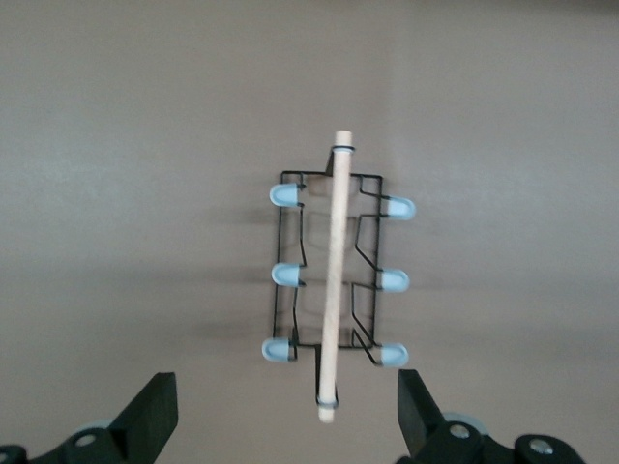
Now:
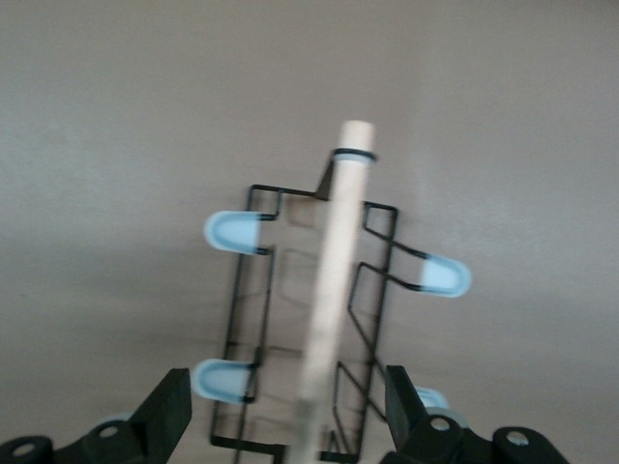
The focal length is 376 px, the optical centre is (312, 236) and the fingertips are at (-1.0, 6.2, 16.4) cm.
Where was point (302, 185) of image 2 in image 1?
[315, 167]
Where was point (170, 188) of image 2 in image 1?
[228, 179]
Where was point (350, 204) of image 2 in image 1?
[344, 182]
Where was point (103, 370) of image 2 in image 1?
[197, 305]
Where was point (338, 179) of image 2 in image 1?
[336, 164]
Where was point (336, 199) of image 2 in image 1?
[336, 178]
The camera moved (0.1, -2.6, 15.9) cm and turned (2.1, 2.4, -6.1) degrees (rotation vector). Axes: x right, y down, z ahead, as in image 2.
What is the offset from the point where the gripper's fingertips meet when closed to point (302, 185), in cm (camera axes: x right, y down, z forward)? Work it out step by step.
In image 1: (315, 167)
Lens distortion: small
Corrected for the turn = (315, 167) rotated by (-2.1, -2.4, 6.1) degrees = (306, 181)
Parallax in x = 306 - 302 = 4 px, too small to triangulate
Depth by eye ≈ 33.3 cm
Right of the camera = (x - centre x) × depth / focal length = (302 - 312) × 33.3 / 376 = -0.9 cm
Down from the camera = (y - centre y) × depth / focal length = (185 - 236) × 33.3 / 376 = -4.5 cm
Offset = (right, down, depth) - fingertips = (-0.9, -4.5, 33.3) - (-1.0, 6.2, 16.4) = (0.1, -10.7, 16.9) cm
Would closing now pinch that exact spot? no
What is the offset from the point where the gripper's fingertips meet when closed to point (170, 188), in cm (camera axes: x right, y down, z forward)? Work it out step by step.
In image 1: (228, 179)
Lens distortion: small
Corrected for the turn = (228, 179) rotated by (-2.1, -2.4, 6.1) degrees = (218, 183)
Parallax in x = 218 - 170 = 48 px
Pixels from centre = 218 - 312 = -94 px
Depth = (focal length × move right - pixels from centre × move ahead) / parallax = (376 × 0.1 - (-94) × 15.9) / 48 = (37.6 - (-1494.6)) / 48 = 1532.2 / 48 = 31.9 cm
Right of the camera = (x - centre x) × depth / focal length = (170 - 312) × 31.9 / 376 = -12.0 cm
Down from the camera = (y - centre y) × depth / focal length = (188 - 236) × 31.9 / 376 = -4.1 cm
Offset = (right, down, depth) - fingertips = (-12.0, -4.1, 31.9) - (-1.0, 6.2, 16.4) = (-11.0, -10.3, 15.5) cm
Would closing now pinch that exact spot? no
